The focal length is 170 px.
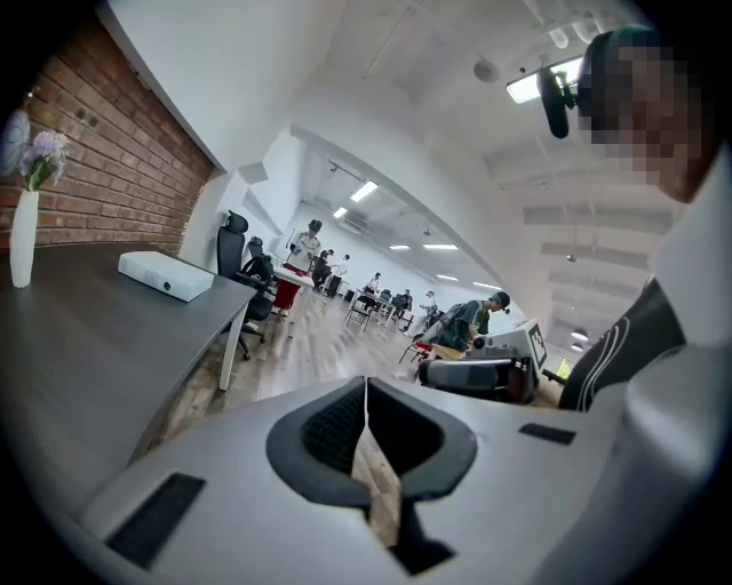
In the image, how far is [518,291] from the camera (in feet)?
10.179

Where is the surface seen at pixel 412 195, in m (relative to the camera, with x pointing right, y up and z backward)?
(0.543, 1.105, -1.798)

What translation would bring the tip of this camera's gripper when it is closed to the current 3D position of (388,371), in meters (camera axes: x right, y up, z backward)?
(0.343, -1.156, -2.345)

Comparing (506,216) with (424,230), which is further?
(424,230)

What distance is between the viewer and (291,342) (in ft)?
6.882

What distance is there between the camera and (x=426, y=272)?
494.4cm

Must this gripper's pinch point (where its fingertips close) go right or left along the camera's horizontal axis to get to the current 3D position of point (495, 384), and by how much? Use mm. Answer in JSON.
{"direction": "right", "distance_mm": 118}

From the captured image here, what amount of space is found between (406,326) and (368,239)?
2887mm

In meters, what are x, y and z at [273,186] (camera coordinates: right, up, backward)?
(-1.409, 1.634, -2.256)

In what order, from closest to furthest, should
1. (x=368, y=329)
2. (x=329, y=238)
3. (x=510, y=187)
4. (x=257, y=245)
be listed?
1. (x=510, y=187)
2. (x=257, y=245)
3. (x=368, y=329)
4. (x=329, y=238)

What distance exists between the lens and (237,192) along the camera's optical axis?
1245 mm

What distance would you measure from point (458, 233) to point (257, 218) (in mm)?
3545

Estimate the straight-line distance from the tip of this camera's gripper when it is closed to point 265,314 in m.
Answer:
1.599

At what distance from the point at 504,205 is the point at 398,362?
3449 mm

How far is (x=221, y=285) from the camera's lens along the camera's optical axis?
2.431 ft

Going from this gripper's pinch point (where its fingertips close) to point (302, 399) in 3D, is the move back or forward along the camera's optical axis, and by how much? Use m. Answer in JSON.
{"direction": "back", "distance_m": 0.040}

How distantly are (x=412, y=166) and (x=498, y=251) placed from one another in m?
2.114

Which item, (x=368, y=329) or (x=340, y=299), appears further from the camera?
(x=340, y=299)

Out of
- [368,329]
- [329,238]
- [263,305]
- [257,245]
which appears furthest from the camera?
[329,238]

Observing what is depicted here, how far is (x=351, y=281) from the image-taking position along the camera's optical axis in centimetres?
528.0

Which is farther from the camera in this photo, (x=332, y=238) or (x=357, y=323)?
(x=332, y=238)

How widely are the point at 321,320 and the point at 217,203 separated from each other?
113.96 inches

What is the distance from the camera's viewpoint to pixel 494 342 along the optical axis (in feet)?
0.646

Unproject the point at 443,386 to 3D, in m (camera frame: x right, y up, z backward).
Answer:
(0.077, -0.094, -0.150)

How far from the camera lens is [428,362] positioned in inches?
6.46

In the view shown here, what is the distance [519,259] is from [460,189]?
7.471 ft

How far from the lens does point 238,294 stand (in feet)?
2.455
